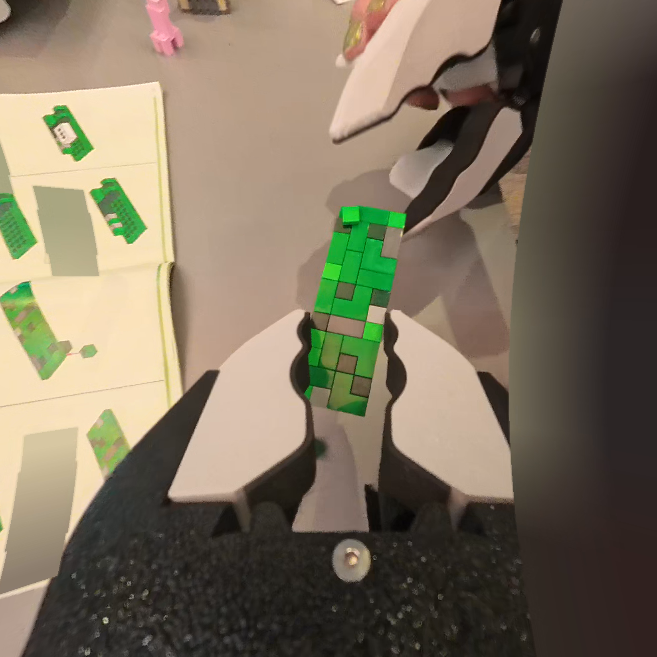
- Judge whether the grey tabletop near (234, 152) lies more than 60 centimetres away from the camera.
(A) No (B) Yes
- (A) No
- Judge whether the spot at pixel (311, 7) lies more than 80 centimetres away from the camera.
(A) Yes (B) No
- (B) No
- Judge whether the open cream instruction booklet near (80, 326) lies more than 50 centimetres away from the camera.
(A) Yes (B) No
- (B) No
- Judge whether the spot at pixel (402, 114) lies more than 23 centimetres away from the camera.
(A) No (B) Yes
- (B) Yes
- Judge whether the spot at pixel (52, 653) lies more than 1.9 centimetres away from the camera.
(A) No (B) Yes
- (B) Yes
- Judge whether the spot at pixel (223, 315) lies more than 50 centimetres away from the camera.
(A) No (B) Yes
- (A) No
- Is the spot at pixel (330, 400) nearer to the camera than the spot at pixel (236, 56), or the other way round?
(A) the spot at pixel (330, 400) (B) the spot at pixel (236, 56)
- (A) the spot at pixel (330, 400)
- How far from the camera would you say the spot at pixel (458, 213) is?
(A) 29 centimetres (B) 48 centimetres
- (A) 29 centimetres
